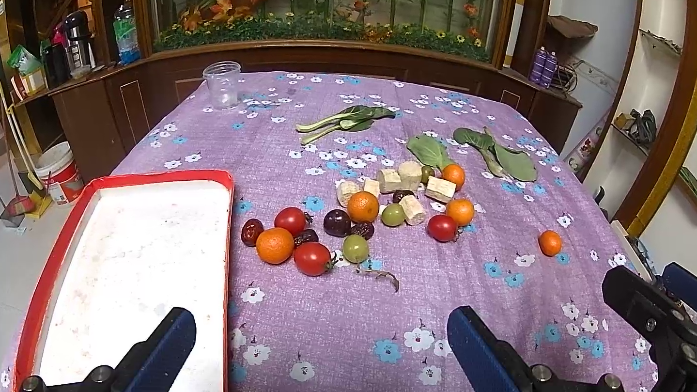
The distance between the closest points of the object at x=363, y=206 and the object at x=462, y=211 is 0.085 m.
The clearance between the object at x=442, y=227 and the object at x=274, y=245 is 0.149 m.
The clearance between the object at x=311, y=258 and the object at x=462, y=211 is 0.154 m.
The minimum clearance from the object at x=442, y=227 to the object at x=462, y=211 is 0.016 m.
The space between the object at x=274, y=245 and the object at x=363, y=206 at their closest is 0.072 m.
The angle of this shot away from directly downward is 51°.
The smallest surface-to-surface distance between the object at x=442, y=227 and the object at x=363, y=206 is 0.059 m.
